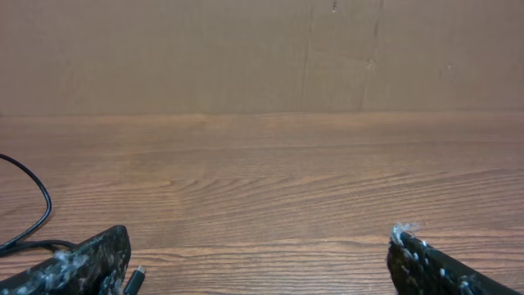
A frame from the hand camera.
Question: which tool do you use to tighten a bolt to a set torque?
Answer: a torque wrench

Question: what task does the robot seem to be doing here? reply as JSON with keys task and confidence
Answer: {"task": "unclear, possibly handling a cable", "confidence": "low"}

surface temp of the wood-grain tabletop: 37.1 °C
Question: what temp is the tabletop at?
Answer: 37.1 °C

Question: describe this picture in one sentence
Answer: Two dark gripper fingers sit at the bottom corners of a view over a brown wood-grain surface, with a black cable on the left and a plain beige surface behind.

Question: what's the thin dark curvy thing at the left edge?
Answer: a black cable

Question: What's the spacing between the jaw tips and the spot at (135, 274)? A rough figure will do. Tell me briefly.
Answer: The spot at (135, 274) sits 22 cm from the gripper's fingertips.

